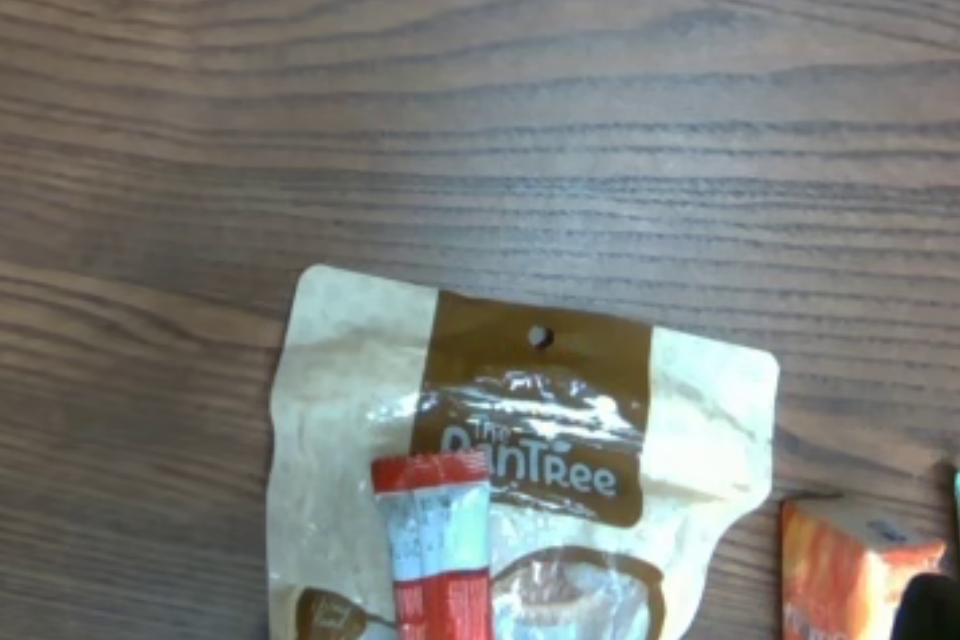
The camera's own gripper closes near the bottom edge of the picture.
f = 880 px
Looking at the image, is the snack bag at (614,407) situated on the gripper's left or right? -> right
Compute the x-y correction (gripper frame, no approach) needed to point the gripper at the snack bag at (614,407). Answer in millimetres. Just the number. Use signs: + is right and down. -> 60, 70
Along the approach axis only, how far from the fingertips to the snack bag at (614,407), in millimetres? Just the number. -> 155
